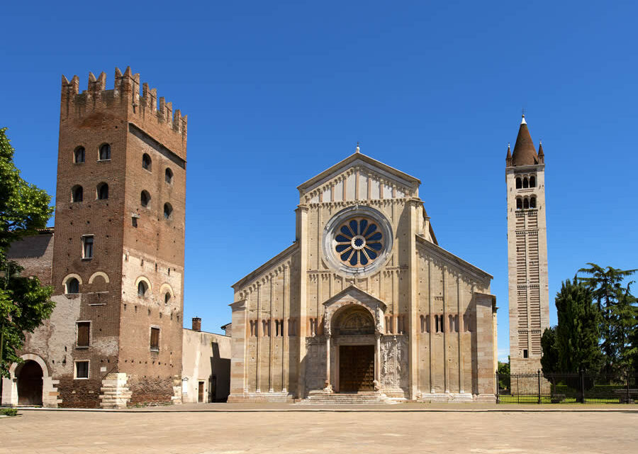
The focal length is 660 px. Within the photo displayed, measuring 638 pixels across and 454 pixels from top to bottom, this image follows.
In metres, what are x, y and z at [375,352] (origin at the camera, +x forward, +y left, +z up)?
(35.78, -3.05, -6.78)

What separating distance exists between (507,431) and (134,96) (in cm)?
2711

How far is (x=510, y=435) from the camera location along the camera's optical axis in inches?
642

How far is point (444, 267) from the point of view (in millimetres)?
36219

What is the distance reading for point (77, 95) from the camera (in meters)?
36.6

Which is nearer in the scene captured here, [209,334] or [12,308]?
[12,308]

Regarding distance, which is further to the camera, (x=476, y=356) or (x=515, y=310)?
(x=515, y=310)

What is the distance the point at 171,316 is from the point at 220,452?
25.3 meters

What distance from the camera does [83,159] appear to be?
1419 inches

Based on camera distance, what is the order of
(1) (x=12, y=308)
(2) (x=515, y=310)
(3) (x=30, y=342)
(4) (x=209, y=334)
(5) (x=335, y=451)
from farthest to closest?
1. (2) (x=515, y=310)
2. (4) (x=209, y=334)
3. (3) (x=30, y=342)
4. (1) (x=12, y=308)
5. (5) (x=335, y=451)

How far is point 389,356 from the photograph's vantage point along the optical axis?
35.9m

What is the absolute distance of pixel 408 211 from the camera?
37656 millimetres

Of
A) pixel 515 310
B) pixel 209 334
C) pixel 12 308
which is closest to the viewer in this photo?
pixel 12 308

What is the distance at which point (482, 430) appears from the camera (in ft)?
58.7

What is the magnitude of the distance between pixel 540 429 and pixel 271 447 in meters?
8.09

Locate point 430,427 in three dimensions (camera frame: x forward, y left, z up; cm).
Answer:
(1936, -327, -587)

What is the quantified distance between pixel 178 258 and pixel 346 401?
13093mm

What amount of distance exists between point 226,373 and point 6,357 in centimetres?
2105

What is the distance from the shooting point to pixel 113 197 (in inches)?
1361

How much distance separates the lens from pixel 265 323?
3831cm

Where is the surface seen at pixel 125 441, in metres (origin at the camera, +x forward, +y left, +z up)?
(15.94, 4.68, -5.17)

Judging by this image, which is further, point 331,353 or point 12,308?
point 331,353

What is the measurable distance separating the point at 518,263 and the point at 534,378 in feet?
36.1
